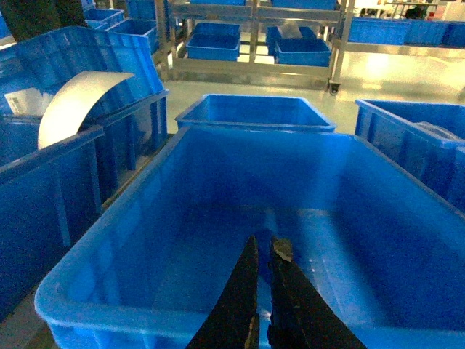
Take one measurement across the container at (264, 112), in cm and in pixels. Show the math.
Physical span ~ 31.9 cm
Opposite edges: (185, 110), (323, 115)
Apparent span = sqrt((323 - 185)**2 + (115 - 110)**2) = 138 px
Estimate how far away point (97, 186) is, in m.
0.525
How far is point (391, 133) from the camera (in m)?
0.715
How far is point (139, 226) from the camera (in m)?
0.289
